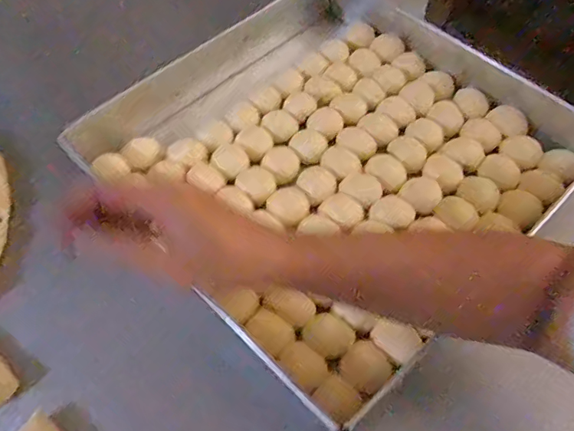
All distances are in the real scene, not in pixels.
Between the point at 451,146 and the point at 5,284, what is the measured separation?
1.587 ft

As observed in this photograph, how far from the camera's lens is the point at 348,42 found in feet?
2.038

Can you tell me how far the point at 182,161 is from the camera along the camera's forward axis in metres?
0.527

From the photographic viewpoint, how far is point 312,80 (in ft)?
1.924

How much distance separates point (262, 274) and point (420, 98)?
29.4cm

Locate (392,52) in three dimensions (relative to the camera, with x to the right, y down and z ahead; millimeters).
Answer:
(138, -210, 612)

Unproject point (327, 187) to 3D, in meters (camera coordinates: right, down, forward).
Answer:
(0.045, -0.030, 0.513)

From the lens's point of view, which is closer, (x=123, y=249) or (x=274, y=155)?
(x=123, y=249)

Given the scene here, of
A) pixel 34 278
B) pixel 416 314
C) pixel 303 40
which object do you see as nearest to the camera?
pixel 416 314

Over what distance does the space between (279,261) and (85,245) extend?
0.194 metres

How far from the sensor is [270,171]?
0.526m

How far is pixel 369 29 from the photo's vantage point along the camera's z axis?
634 mm

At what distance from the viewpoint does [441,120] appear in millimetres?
556

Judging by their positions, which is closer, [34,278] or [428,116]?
[34,278]

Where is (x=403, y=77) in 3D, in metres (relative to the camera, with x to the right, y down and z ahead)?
(0.146, -0.171, 0.587)

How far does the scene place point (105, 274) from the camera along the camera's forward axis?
0.471 metres

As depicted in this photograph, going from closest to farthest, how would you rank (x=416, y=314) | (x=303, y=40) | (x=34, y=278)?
1. (x=416, y=314)
2. (x=34, y=278)
3. (x=303, y=40)

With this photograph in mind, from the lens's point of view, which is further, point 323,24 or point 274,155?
point 323,24

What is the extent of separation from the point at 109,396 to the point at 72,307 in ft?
0.322

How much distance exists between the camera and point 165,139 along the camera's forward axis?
551mm

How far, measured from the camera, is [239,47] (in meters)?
0.645

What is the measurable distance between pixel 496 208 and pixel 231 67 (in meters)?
0.371

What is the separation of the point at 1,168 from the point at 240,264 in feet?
0.994
